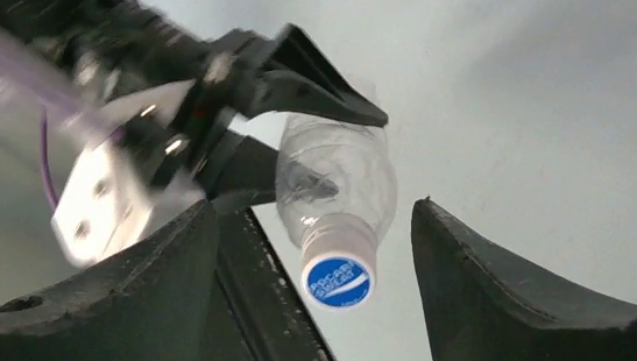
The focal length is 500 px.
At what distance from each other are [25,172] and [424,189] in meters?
0.515

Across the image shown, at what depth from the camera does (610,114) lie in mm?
432

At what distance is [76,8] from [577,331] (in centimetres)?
22.3

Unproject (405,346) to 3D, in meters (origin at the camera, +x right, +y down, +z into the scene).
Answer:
(0.074, 0.141, 0.436)

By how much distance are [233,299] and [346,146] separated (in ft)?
0.991

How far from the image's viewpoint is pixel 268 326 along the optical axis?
0.479m

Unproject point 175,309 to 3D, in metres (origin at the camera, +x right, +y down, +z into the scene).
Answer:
(-0.030, 0.027, 0.107)

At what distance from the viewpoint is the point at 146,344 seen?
9.1cm

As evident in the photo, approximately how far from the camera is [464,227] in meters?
0.114

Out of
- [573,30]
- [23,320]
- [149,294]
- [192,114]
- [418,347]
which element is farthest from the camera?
[573,30]

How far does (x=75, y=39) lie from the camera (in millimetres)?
221

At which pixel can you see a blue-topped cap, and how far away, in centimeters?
(338,280), 19.6 centimeters

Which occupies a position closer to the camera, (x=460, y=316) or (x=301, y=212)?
(x=460, y=316)

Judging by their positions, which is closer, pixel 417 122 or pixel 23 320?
pixel 23 320

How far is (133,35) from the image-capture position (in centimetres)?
22.6

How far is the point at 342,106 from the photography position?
261 millimetres

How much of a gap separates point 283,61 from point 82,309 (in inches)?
7.75

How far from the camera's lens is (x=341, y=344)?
1.493ft
